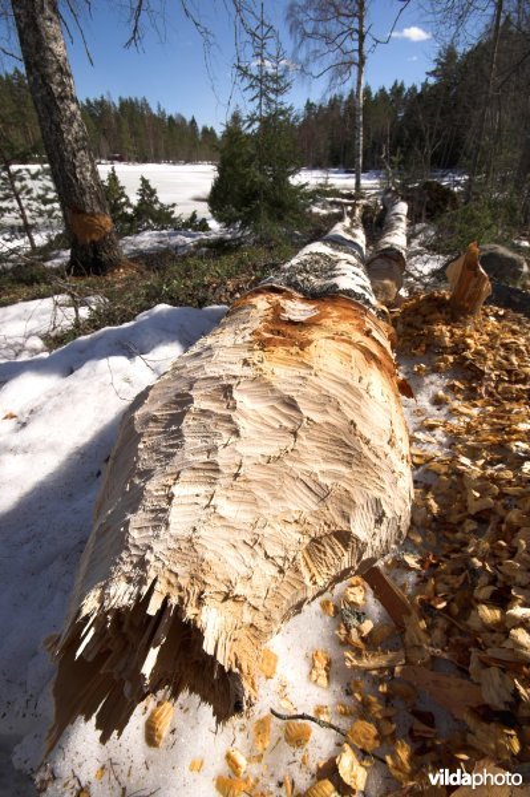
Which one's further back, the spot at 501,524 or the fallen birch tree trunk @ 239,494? the spot at 501,524
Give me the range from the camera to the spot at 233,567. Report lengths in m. 0.537 m
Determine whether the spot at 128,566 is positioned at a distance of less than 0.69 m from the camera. yep
